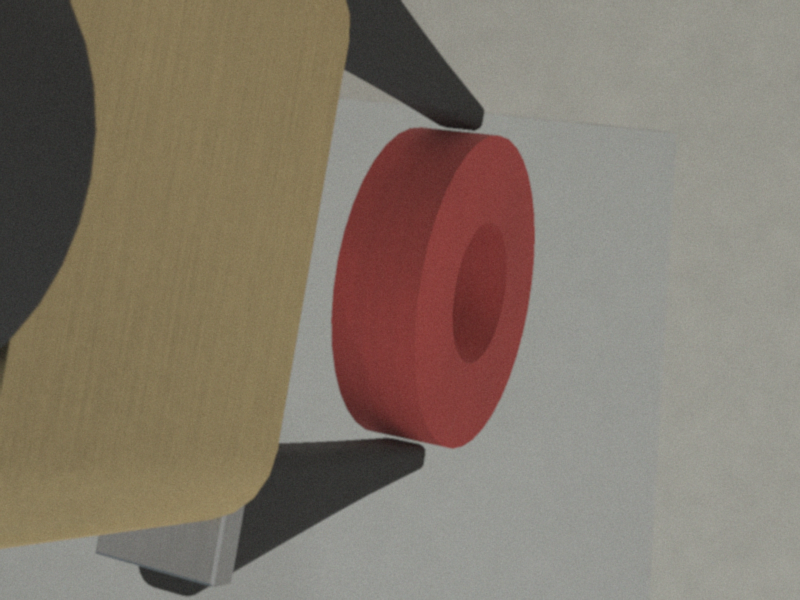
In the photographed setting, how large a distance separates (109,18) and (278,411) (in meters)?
0.070

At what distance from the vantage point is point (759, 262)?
1409mm

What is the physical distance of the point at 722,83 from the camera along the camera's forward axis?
1.465m

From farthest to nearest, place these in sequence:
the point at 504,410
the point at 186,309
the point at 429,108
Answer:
the point at 504,410
the point at 429,108
the point at 186,309

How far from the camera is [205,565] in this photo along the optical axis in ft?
0.650

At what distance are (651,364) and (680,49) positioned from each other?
934 millimetres

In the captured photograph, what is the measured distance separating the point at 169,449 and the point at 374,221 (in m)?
0.105

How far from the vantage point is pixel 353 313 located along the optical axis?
0.264 meters

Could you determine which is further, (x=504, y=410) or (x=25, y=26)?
(x=504, y=410)

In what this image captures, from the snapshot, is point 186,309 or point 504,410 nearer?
point 186,309

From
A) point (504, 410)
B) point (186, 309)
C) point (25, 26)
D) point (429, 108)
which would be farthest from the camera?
point (504, 410)

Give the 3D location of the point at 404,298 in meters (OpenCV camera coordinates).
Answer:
(0.001, 0.000, 0.259)

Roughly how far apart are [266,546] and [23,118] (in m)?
0.118

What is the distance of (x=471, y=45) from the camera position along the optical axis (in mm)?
1476

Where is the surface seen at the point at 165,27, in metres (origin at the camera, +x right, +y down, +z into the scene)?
(-0.028, -0.032, 0.153)

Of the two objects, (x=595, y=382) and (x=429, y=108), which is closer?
(x=429, y=108)

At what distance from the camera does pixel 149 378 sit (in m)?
0.161

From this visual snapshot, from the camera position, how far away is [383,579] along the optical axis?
1.946 ft

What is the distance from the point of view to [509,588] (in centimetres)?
59.2

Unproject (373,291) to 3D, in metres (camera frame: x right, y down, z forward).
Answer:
(-0.005, -0.002, 0.261)

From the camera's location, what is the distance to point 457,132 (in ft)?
0.933

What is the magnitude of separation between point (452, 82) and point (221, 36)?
108 mm
